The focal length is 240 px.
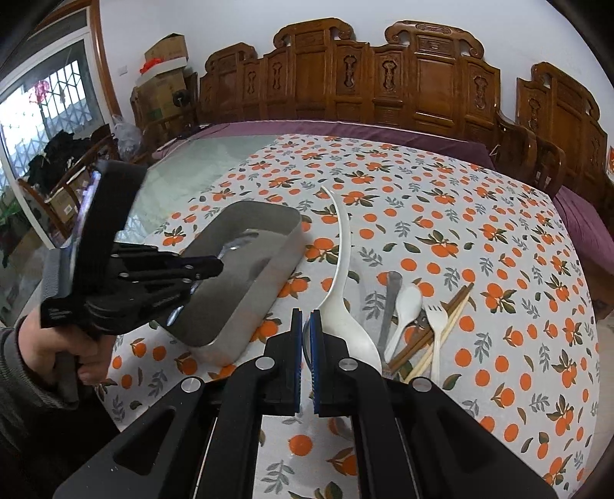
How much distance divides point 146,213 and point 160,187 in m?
0.139

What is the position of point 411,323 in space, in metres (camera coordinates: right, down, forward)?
(0.113, 0.069, 0.230)

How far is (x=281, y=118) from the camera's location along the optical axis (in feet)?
4.322

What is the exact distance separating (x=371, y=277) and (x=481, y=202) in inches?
12.04

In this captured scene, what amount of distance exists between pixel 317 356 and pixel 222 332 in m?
0.133

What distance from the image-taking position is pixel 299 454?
15.5 cm

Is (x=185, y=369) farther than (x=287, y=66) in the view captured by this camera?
No

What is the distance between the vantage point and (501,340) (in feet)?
0.624

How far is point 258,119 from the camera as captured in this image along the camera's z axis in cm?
140.1

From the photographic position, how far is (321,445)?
159mm

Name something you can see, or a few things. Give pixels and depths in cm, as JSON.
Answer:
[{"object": "white ladle", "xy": [334, 313], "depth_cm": 14.8}, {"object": "loose utensils", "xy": [410, 304], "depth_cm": 22.9}]

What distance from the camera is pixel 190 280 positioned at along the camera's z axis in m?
0.173

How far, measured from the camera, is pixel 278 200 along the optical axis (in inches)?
16.49

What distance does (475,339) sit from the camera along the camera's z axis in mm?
201

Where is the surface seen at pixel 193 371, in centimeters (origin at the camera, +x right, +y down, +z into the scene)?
(-12.3, 12.3, 21.8)

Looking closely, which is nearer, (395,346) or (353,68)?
(395,346)

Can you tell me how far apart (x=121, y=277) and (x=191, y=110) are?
2.045 m

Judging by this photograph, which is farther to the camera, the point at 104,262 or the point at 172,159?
the point at 172,159
